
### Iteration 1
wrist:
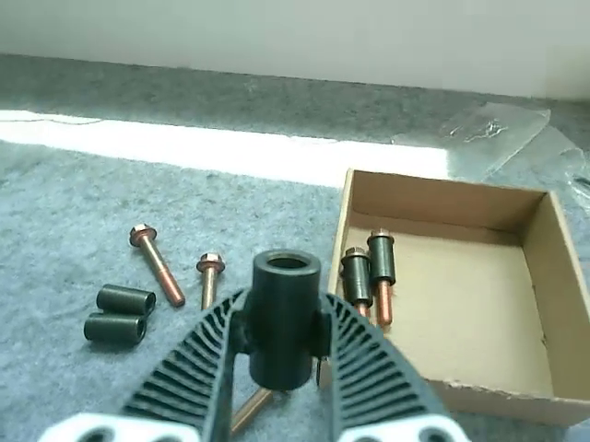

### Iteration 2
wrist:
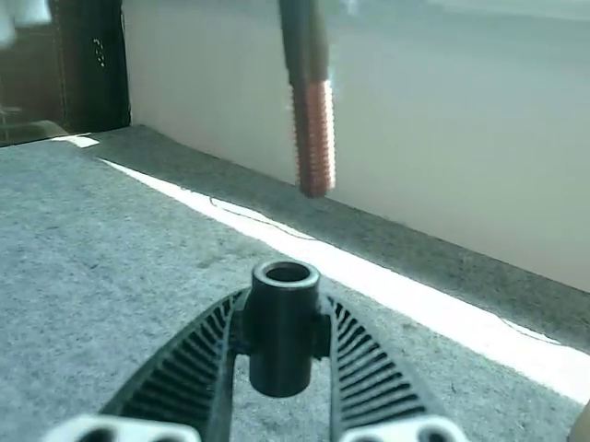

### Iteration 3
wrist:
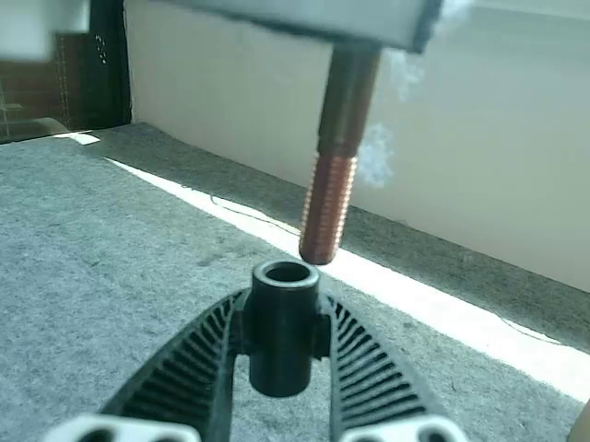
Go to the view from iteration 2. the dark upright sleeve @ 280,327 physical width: 0.8 inches
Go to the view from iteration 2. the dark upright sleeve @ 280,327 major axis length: 1.6 inches
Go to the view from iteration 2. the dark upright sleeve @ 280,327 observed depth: 4.4 inches
